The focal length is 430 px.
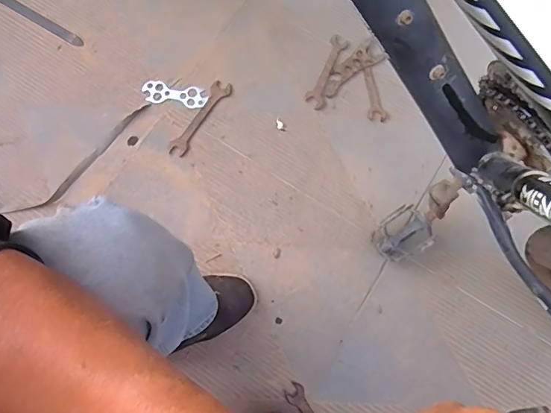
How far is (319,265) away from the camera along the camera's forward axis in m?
0.756

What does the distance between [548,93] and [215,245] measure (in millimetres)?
633

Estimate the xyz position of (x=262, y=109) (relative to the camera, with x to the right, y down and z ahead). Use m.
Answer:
(-0.026, -0.185, 0.823)

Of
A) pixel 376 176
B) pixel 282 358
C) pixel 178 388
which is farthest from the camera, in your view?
pixel 376 176

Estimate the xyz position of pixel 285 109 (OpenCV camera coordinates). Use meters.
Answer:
(0.018, -0.184, 0.823)

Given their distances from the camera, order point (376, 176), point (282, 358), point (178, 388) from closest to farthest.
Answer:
point (178, 388)
point (282, 358)
point (376, 176)

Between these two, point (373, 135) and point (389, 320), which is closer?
point (389, 320)

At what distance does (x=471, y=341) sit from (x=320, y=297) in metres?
0.263

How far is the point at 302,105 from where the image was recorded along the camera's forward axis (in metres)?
0.826

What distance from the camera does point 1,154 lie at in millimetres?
771

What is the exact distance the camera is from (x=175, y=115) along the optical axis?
81.0 centimetres

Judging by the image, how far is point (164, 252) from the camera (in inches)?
11.73

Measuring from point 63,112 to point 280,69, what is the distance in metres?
0.434

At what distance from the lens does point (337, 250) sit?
76.3cm

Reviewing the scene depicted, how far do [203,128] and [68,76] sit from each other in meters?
0.294

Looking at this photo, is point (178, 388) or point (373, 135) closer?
point (178, 388)

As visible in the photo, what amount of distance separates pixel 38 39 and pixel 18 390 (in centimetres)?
86.5

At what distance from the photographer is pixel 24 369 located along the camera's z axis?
0.555ft

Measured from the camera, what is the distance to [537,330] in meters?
0.757

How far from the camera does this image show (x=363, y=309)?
2.445 feet

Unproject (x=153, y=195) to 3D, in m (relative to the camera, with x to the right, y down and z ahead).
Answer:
(-0.222, -0.020, 0.766)

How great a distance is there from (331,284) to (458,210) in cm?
25.2

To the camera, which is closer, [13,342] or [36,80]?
[13,342]
